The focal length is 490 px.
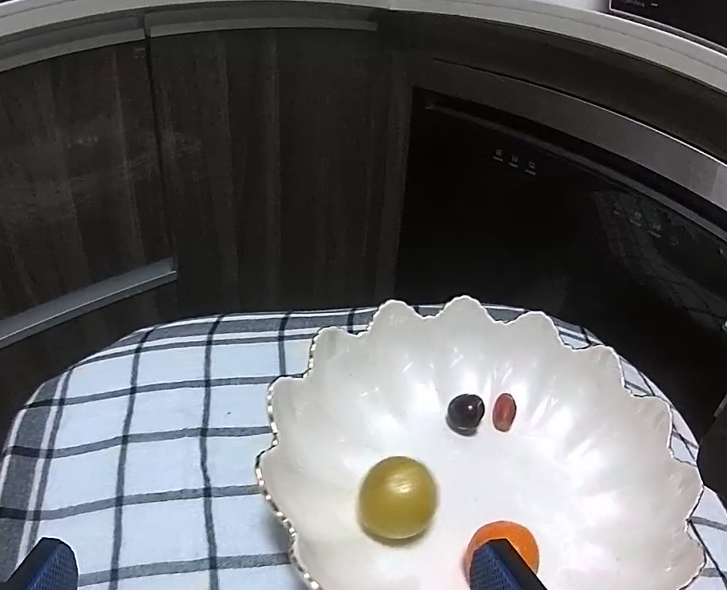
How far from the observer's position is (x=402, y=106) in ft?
2.562

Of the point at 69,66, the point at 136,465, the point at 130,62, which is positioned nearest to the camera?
the point at 136,465

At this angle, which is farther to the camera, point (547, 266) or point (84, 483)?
point (547, 266)

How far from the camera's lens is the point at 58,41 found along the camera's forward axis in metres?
0.422

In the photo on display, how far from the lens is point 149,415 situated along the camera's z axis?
0.337m

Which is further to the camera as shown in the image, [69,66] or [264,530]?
[69,66]

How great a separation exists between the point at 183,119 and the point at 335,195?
0.989 ft

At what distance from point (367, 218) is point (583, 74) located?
18.62 inches

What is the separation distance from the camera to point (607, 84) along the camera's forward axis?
51.6cm

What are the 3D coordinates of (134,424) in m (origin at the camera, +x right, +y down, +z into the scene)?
(-0.170, 0.093, 0.328)

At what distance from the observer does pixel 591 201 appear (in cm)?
59.0

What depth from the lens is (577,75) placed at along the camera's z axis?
0.542 m

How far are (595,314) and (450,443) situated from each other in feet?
1.315

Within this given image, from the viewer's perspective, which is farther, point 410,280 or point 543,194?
point 410,280

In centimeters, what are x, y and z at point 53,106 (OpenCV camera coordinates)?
(-33.1, -23.7, 45.3)

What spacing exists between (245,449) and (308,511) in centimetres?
9.1

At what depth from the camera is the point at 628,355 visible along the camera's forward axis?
607 millimetres

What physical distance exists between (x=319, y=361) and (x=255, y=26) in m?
0.491

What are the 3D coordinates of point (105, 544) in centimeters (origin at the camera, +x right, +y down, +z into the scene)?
(-15.5, 14.8, 24.0)

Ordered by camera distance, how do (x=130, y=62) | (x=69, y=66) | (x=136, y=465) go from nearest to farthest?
(x=136, y=465) < (x=69, y=66) < (x=130, y=62)

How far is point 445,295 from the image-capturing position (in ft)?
2.819

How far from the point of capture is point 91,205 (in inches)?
21.28

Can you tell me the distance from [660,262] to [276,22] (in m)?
0.570
